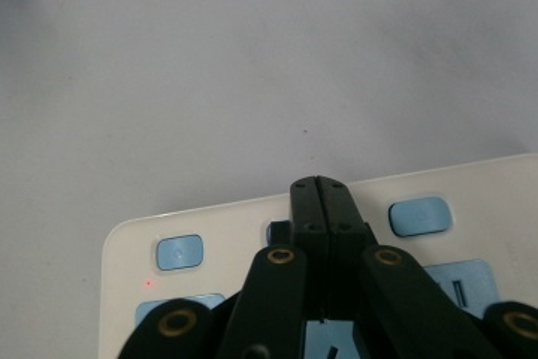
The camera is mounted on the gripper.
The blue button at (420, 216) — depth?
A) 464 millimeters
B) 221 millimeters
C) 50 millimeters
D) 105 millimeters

D)

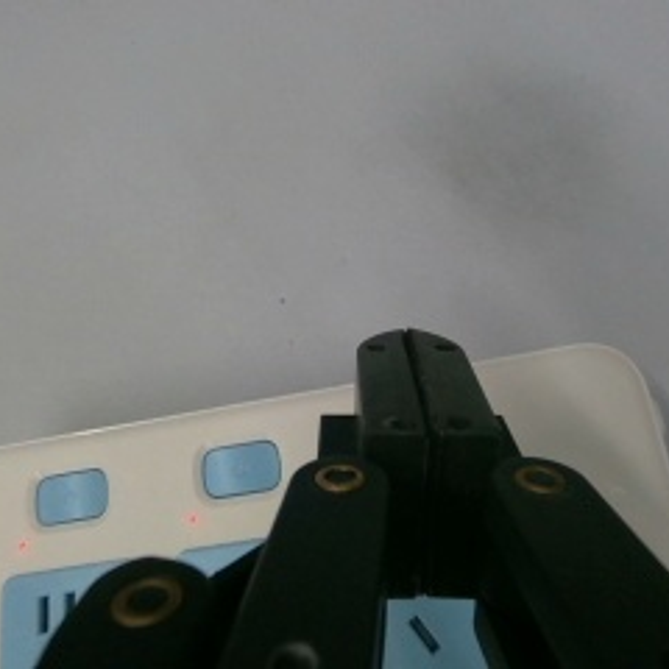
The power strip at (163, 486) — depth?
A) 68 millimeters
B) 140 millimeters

B)

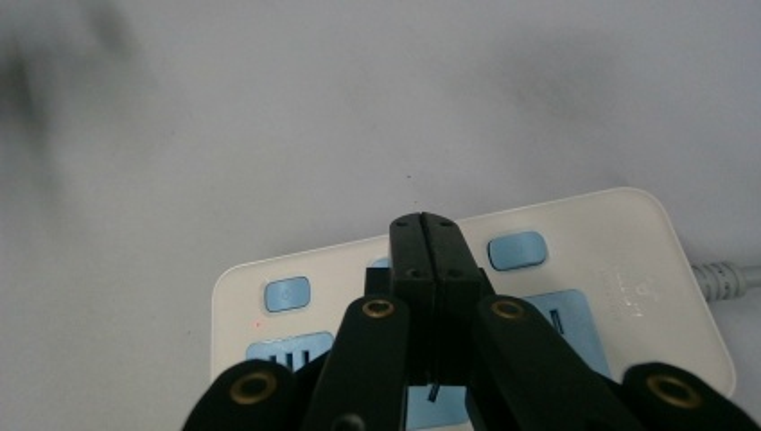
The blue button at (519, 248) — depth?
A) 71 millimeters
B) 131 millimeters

B)

